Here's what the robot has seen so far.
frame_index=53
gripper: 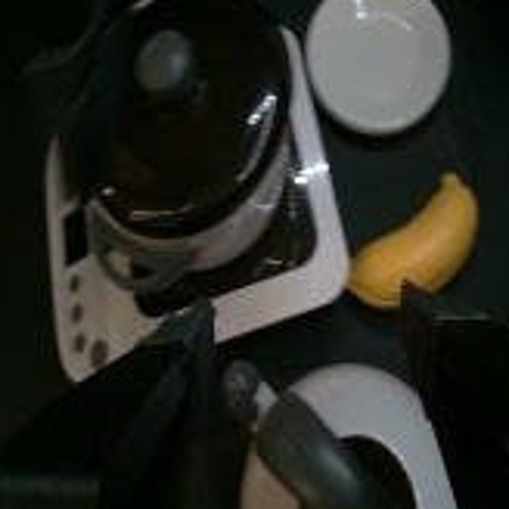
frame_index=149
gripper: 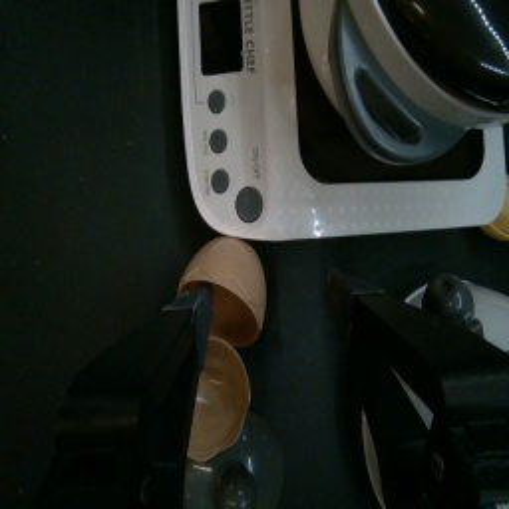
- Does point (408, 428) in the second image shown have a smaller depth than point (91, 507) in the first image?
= no
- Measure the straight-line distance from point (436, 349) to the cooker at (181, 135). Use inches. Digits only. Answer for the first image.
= 5.3
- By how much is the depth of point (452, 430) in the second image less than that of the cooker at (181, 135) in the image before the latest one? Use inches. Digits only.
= 5.7
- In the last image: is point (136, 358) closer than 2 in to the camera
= no
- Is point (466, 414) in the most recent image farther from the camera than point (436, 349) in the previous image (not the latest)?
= no
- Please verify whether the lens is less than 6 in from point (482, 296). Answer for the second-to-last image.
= no
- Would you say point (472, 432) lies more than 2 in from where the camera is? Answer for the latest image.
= yes
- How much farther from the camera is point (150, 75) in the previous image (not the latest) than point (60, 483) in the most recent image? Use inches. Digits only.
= 5.6
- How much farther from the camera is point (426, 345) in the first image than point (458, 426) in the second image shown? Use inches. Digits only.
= 2.1
